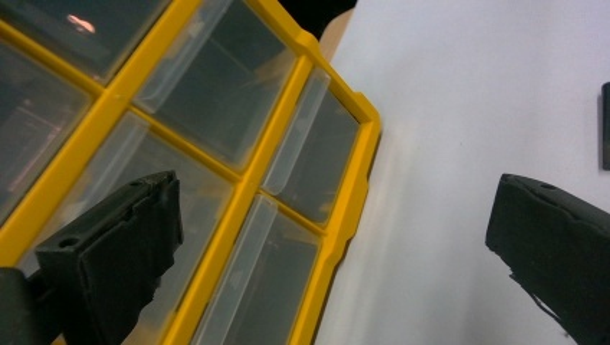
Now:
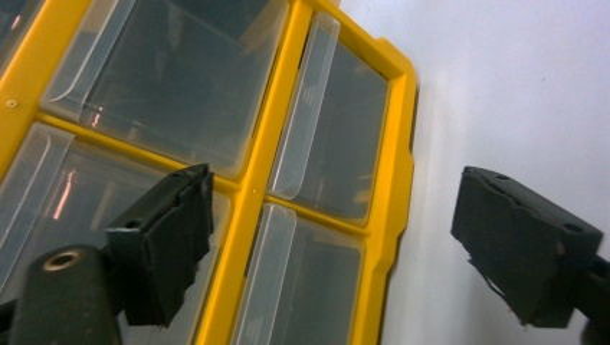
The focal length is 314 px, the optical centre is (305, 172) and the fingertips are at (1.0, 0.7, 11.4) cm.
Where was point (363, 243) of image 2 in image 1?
[321, 240]
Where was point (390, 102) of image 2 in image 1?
[358, 140]
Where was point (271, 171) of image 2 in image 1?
[264, 172]
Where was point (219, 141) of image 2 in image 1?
[232, 144]
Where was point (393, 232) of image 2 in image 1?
[344, 236]
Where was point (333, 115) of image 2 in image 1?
[314, 142]
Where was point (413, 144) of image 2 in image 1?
[370, 174]
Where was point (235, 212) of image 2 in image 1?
[235, 196]
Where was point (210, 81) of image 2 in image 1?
[228, 99]
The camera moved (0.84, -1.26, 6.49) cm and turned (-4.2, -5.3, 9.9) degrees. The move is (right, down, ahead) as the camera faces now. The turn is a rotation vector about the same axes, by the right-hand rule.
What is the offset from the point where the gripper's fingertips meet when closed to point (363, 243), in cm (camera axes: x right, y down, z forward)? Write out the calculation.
In image 1: (321, 240)
Lens distortion: small
Without the rotation = (321, 240) rotated by (4.2, 5.3, -9.9) degrees = (359, 211)
Shift in y = 211 - 243 = -32 px
Pixels from centre = 211 - 172 = 39 px
Depth = (focal length · move down - pixels from centre · move ahead) / shift = (314 · (-1.26) - 39 · 6.49) / (-32) = (-395.64 - 253.11) / (-32) = -648.75 / (-32) = 20.3 cm
Right of the camera = (x - centre x) · depth / focal length = (363 - 305) · 20.3 / 314 = 3.7 cm
Down from the camera = (y - centre y) · depth / focal length = (243 - 172) · 20.3 / 314 = 4.6 cm
Offset = (right, down, depth) - fingertips = (3.7, 4.6, 20.3) - (1.0, 0.7, 11.4) = (2.7, 3.9, 8.9) cm
Is that point where the fingertips would close? no
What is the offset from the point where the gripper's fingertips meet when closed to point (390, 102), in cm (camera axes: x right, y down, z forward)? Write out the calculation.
In image 1: (358, 140)
Lens distortion: small
Without the rotation = (358, 140) rotated by (4.2, 5.3, -9.9) degrees = (381, 104)
Shift in x = 381 - 390 = -9 px, too small to triangulate
Depth ≈ 22.9 cm
Right of the camera = (x - centre x) · depth / focal length = (390 - 305) · 22.9 / 314 = 6.2 cm
Down from the camera = (y - centre y) · depth / focal length = (102 - 172) · 22.9 / 314 = -5.1 cm
Offset = (right, down, depth) - fingertips = (6.2, -5.1, 22.9) - (1.0, 0.7, 11.4) = (5.2, -5.8, 11.5) cm
Is that point where the fingertips would close? no
